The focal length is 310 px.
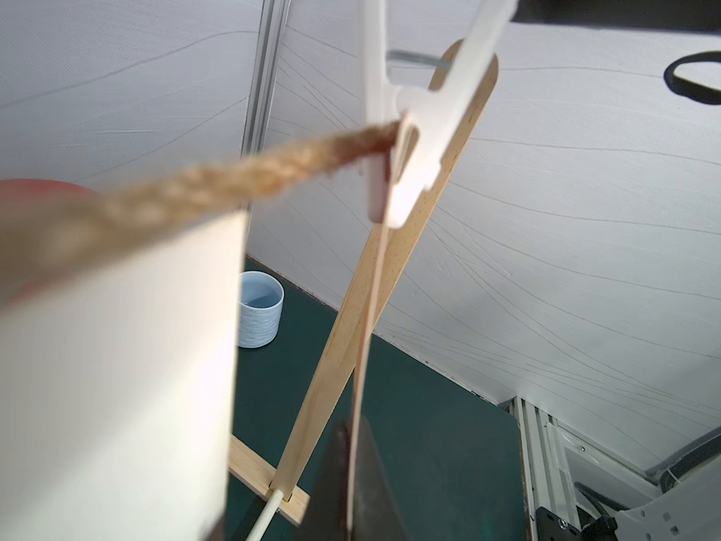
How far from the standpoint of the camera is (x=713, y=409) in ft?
1.823

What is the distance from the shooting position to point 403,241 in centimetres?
18.3

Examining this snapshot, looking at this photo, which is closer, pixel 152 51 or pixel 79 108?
pixel 79 108

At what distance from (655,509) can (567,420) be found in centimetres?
32.9

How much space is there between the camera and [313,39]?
54.5cm

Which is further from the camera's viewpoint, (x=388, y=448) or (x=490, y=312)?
(x=490, y=312)

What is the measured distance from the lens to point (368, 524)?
0.198 ft

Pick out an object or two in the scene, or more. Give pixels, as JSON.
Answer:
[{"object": "rope", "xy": [275, 170]}]

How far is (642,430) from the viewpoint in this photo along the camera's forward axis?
614 millimetres

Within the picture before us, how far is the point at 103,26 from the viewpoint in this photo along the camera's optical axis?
1.062 ft

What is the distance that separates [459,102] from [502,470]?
616mm

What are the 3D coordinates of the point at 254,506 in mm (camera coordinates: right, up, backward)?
(-125, -260, -364)

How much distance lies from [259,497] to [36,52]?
0.501m

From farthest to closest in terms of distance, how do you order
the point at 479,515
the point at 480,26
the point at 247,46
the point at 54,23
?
1. the point at 247,46
2. the point at 479,515
3. the point at 54,23
4. the point at 480,26

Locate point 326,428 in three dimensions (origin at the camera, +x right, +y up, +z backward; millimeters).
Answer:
(-52, -222, -468)

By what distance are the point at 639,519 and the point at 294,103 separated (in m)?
0.759

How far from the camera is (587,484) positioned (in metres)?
0.597

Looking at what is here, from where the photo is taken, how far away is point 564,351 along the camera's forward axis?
605 mm
